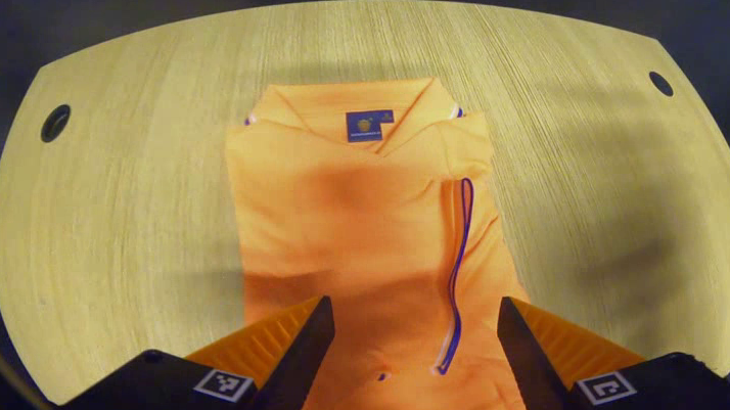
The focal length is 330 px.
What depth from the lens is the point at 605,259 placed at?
0.784 feet

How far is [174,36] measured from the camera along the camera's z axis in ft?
1.061

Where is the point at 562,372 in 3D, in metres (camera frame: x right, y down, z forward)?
(0.059, 0.064, 0.078)

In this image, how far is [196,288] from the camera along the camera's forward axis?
0.786ft

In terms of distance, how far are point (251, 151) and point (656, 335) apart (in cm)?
45.7

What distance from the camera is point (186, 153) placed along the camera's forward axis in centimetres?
28.1

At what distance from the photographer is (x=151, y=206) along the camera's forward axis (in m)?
0.263

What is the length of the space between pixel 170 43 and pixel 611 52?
626mm

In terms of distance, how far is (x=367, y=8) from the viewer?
0.339 metres

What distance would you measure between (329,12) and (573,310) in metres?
0.449

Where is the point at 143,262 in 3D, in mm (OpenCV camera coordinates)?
(-206, 64, 248)

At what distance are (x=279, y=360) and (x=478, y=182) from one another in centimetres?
20.7

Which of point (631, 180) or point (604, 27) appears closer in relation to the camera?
point (631, 180)

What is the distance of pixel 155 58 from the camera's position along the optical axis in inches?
12.36

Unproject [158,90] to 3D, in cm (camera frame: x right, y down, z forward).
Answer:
(-24.3, -13.7, 29.9)

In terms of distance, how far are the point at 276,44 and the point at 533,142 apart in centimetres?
30.1

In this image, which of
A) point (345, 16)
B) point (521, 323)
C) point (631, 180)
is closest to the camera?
point (521, 323)

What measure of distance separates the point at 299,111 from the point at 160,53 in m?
0.236

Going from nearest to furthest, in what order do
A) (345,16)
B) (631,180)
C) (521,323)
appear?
(521,323) < (631,180) < (345,16)

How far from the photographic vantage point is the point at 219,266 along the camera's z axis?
0.805 feet

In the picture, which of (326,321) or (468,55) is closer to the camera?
(326,321)

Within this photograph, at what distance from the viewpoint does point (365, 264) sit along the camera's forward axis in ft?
0.759
